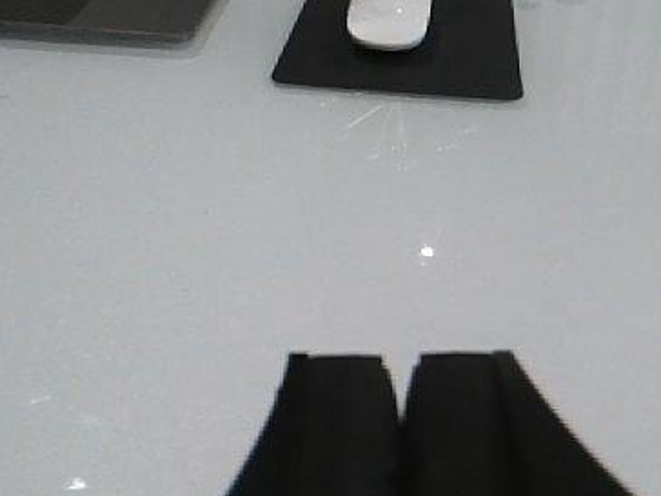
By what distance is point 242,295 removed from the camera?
0.396m

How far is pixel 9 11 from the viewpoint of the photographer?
2.085 ft

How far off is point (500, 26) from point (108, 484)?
18.44 inches

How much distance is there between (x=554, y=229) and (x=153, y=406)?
21.2 centimetres

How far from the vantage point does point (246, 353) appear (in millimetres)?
365

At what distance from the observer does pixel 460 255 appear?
421 millimetres

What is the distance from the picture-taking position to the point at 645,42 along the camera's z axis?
64.3cm

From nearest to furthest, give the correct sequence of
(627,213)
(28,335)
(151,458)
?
(151,458) < (28,335) < (627,213)

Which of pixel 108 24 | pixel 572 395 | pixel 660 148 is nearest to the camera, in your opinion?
pixel 572 395

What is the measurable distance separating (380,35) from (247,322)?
28.6 cm

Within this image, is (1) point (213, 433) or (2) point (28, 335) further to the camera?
(2) point (28, 335)

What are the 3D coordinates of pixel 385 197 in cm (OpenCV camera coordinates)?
(2.9, -2.6, 46.2)

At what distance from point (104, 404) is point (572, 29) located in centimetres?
47.0

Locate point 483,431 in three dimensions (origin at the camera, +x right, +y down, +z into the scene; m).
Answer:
(0.017, 0.020, 0.101)

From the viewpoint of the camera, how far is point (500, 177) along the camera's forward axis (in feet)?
1.579

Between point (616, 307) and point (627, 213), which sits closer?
point (616, 307)

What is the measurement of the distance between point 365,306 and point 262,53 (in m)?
0.279

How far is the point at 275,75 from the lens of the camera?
578mm

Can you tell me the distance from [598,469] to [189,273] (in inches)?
13.03

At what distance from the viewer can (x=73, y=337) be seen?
373 millimetres

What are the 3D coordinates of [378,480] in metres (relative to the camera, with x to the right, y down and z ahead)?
(0.005, 0.024, 0.095)

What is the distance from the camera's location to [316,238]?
0.431 metres

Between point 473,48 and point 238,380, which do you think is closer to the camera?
point 238,380
